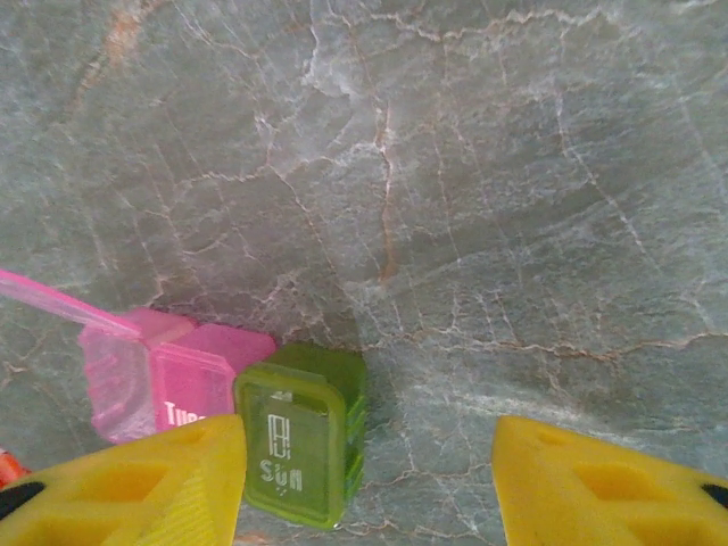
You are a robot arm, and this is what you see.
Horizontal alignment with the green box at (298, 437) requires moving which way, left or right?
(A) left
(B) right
A
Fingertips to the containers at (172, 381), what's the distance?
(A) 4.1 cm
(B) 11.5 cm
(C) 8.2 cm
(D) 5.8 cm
D
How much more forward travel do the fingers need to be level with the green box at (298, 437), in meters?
0.008 m.
